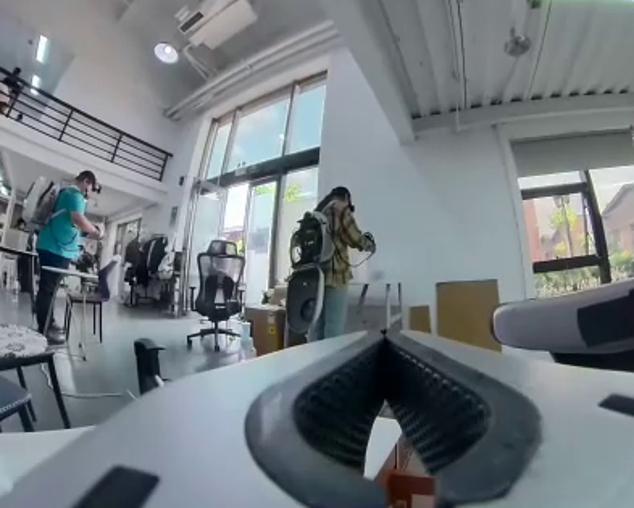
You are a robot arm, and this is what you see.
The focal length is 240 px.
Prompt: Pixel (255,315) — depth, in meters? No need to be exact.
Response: Close to 2.51 meters.

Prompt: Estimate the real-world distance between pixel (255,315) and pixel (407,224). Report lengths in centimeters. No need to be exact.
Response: I'd say 182 centimeters.

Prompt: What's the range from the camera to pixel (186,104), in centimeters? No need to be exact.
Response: Approximately 502 centimeters.

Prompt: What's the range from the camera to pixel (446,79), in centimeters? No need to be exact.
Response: Depth: 172 centimeters.

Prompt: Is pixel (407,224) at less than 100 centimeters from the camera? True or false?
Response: False

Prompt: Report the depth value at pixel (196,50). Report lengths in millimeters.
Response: 4020 millimeters or so.

